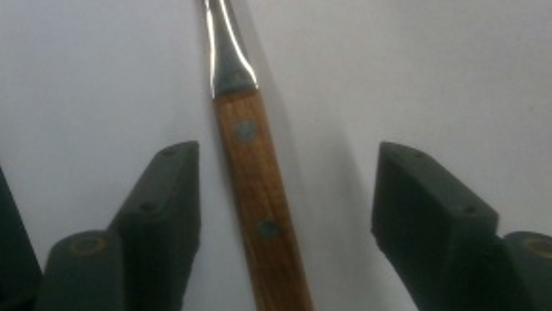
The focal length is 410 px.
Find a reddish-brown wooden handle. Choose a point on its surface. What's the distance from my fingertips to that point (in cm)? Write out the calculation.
Where the fingertips would meet: pixel (282, 168), depth ~ 11.2 cm
Reddish-brown wooden handle: pixel (285, 310), depth ~ 11.8 cm
Forward = object depth - fingertip depth = 11.8 - 11.2 = 0.6 cm
Right of the fingertips ~ 0.1 cm
Down from the fingertips ~ 4.1 cm
Distance = sqrt(forward**2 + right**2 + down**2) = sqrt(0.6**2 + 0.1**2 + 4.1**2) = 4.1 cm
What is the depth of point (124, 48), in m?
0.12
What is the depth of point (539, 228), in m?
0.12
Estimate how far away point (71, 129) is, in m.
0.12
